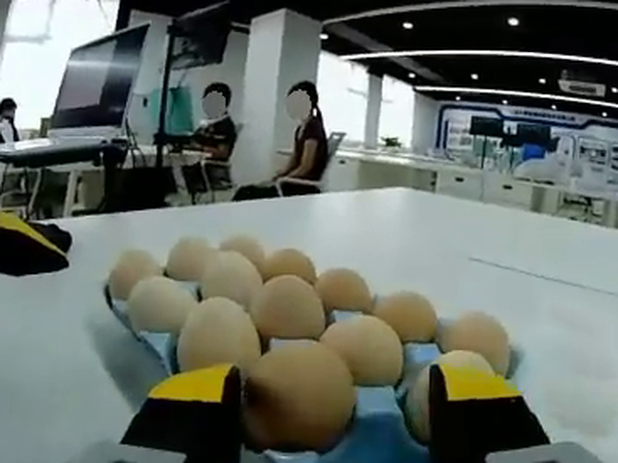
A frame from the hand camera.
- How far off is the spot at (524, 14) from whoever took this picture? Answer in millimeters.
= 3147
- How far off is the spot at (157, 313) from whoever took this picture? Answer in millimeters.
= 171
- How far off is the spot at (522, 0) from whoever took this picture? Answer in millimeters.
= 2693
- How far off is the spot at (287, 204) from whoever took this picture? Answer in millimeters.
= 731
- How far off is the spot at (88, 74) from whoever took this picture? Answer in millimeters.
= 653
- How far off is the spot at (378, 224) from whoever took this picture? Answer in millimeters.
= 616
